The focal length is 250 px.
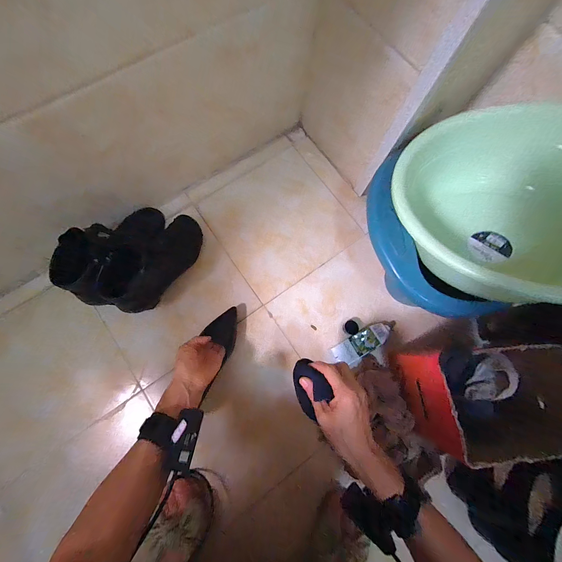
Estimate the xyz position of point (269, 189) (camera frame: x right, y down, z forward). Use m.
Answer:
(-0.028, -0.226, 0.614)

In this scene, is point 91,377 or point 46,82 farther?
point 91,377

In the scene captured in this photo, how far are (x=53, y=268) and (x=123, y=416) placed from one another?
0.308m

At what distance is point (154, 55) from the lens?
13.71 inches

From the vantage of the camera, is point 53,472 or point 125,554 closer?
point 125,554

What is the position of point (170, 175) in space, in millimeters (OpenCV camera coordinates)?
(-239, -229, 540)

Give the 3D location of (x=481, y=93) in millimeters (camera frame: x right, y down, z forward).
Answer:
(400, -375, 500)

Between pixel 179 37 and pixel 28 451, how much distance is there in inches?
30.17

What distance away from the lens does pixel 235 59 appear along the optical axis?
1.392ft

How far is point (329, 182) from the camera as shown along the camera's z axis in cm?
62.6

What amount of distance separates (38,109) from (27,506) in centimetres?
65.3

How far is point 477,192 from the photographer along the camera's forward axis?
463 mm

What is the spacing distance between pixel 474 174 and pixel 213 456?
0.730m

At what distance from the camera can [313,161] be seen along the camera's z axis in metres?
0.642

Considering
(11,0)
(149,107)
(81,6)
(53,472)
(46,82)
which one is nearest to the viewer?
(11,0)

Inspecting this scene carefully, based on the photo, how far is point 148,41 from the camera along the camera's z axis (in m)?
0.332

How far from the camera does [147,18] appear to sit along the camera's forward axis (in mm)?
314

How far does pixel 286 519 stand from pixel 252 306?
1.302ft

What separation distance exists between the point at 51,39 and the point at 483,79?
69.9 cm

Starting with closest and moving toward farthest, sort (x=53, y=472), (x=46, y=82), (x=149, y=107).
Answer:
(x=46, y=82)
(x=149, y=107)
(x=53, y=472)

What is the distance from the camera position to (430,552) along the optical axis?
0.292 m

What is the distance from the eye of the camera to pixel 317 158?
0.645 m

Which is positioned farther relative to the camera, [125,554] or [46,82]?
[46,82]
